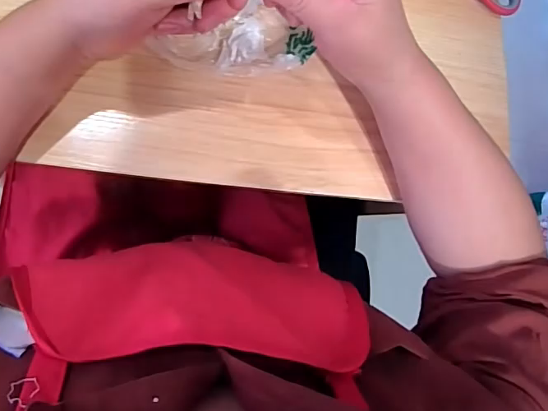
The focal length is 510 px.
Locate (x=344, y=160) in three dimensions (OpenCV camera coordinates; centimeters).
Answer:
(5.2, -3.2, 36.6)

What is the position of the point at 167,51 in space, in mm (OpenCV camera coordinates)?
(-72, -106, 330)

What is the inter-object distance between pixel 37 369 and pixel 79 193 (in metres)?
0.358

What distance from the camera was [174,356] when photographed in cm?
25.0

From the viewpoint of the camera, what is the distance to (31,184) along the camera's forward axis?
53.1cm

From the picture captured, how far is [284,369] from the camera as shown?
0.244 meters

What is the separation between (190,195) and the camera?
2.142ft

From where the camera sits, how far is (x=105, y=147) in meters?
0.322

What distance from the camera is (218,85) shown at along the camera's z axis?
34.4 centimetres

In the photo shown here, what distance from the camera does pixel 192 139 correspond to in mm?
338

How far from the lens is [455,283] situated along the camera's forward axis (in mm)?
344

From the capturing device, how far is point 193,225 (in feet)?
2.184

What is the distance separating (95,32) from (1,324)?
167 millimetres

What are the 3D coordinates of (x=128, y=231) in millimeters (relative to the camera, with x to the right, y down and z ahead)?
(-179, 33, 606)

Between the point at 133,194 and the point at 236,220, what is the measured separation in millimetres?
134
